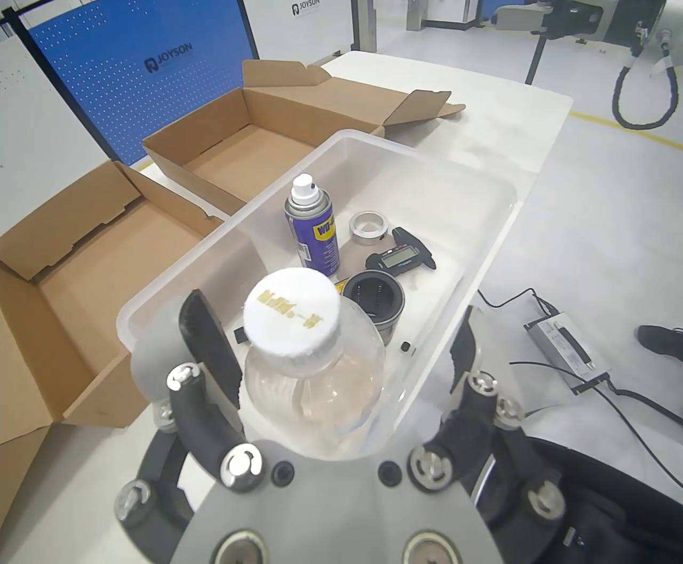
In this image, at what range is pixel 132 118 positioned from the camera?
1773 millimetres

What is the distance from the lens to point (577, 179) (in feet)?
4.687

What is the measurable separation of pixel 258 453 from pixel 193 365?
39 millimetres

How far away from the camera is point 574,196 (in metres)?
1.356

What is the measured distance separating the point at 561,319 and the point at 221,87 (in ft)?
9.538

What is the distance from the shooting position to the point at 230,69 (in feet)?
6.903

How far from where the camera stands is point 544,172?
4.872 feet

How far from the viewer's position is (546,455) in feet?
1.666

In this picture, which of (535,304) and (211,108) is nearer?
(211,108)

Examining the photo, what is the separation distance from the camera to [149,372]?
85mm

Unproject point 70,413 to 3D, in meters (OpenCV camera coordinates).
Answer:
(-0.205, 0.093, 0.180)

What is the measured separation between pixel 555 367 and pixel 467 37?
4.204m

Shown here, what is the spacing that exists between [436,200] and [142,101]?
250.2 cm

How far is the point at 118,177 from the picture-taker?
0.376 meters

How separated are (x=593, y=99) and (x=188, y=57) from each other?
3.396 m

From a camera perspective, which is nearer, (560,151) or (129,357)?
(129,357)

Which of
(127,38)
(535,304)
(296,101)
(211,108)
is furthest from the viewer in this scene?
(127,38)

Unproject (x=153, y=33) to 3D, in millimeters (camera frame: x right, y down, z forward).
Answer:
(-1266, -1791, 1588)

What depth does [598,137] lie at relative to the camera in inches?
65.34

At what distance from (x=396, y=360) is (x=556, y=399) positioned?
96.2cm

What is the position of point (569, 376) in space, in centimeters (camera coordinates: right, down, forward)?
(81.1, 29.0, 84.2)

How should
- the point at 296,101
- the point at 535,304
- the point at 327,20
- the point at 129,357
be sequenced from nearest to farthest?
1. the point at 129,357
2. the point at 296,101
3. the point at 535,304
4. the point at 327,20

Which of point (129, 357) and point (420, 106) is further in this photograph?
point (420, 106)
